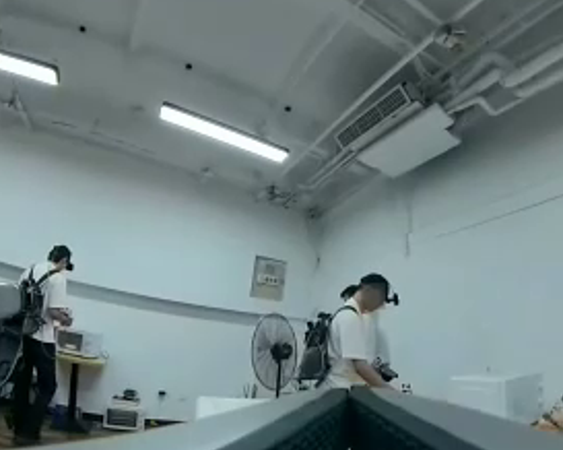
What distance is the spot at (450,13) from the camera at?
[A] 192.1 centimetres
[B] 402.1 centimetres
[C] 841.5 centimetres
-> [A]
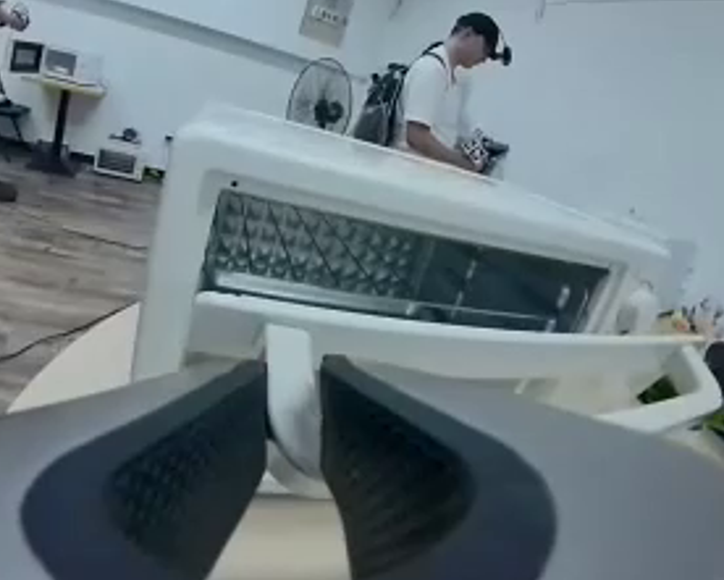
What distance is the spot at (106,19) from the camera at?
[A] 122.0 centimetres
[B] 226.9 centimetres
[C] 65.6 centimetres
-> [B]
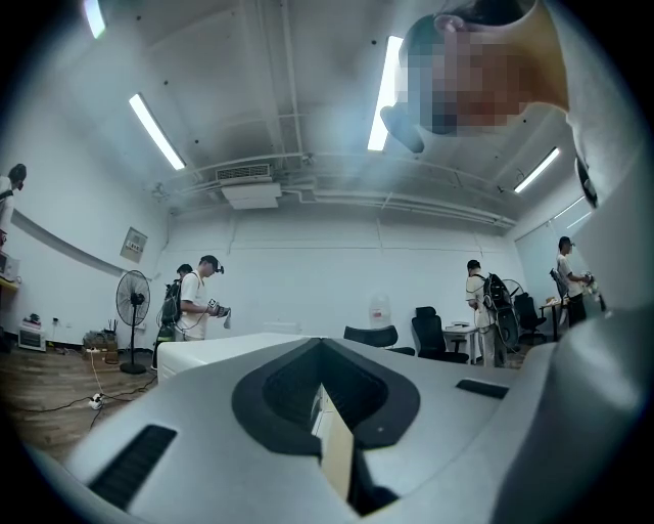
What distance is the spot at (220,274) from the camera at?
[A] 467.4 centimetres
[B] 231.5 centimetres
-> [B]
